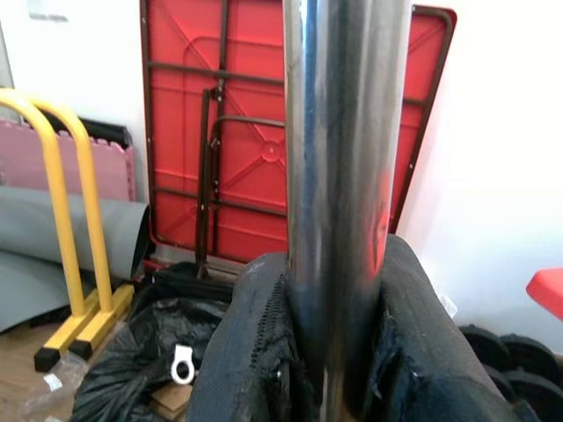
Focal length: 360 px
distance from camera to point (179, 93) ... 115 cm
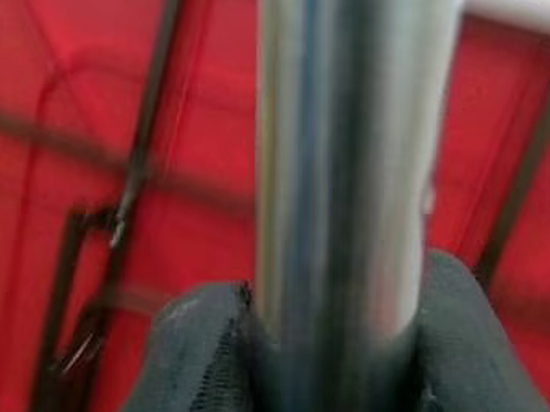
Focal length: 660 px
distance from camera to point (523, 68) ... 57 cm
